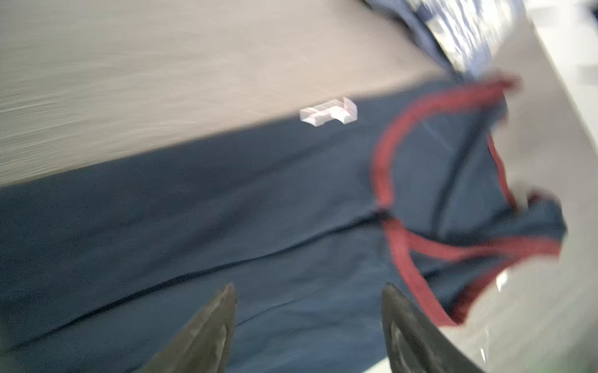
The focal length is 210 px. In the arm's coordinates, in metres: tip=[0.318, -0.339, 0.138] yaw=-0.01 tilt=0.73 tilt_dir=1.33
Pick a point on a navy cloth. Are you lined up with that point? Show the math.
Navy cloth: pixel (252, 207)
Spot straight below the gripper: (276, 265)
Offset right in the picture ≈ -0.026 m
Offset up in the picture ≈ 0.053 m
Picture right, in the arm's axes = (cos(yaw), sin(yaw)) = (cos(-0.01), sin(-0.01)) = (1.000, -0.010)
Picture up, in the arm's axes = (-sin(yaw), cos(yaw)) = (0.010, 1.000)
Move = offset right · picture right + offset up · picture up = -0.026 · (1.000, -0.010) + 0.053 · (0.010, 1.000) = (-0.025, 0.053) m
Goal = tip + move = (0.318, -0.339) + (-0.025, 0.053) = (0.293, -0.286) m
Distance to move = √((-0.025)² + 0.053²) = 0.059 m
Lined up (within 0.02 m)? 0.059 ≥ 0.02, so no
